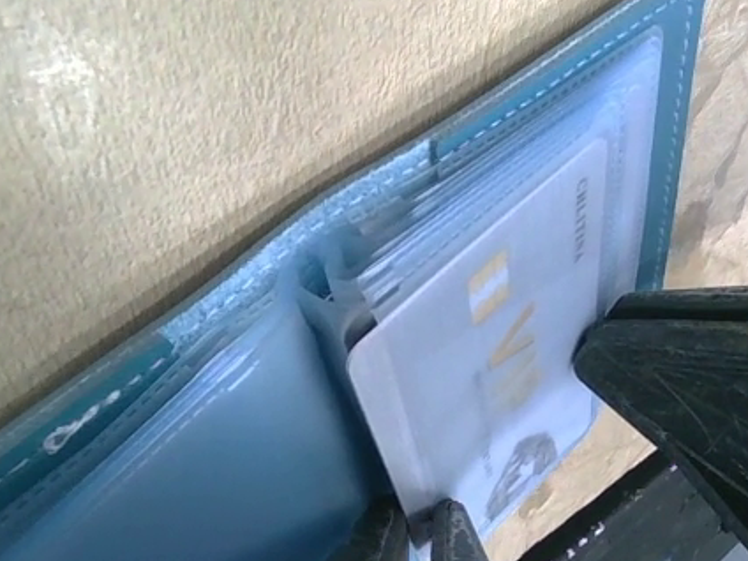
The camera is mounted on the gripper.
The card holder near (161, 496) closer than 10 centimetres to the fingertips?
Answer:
Yes.
